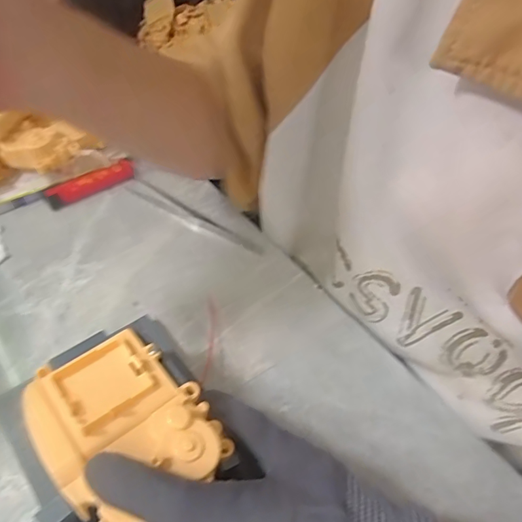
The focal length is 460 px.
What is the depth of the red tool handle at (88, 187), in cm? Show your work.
Opposite edges: (47, 201), (133, 165)
Actual size ~ 8.1 cm
Size in the image = sqrt((133 - 47)**2 + (201 - 165)**2) = 93 px
Distance = focal length * actual size / size in the image = 460 * 8.1 / 93 = 40.1 cm
